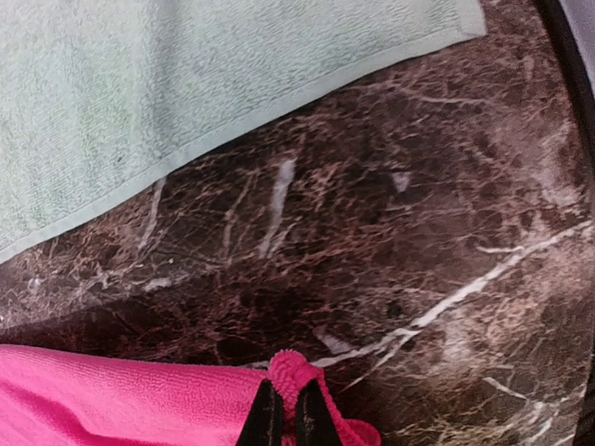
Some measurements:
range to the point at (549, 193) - 0.122 meters
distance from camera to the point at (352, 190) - 0.127 meters
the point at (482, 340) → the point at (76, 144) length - 0.215 meters
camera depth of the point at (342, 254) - 0.132 meters
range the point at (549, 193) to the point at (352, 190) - 0.096 meters
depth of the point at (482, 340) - 0.137 meters
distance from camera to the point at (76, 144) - 0.125 meters
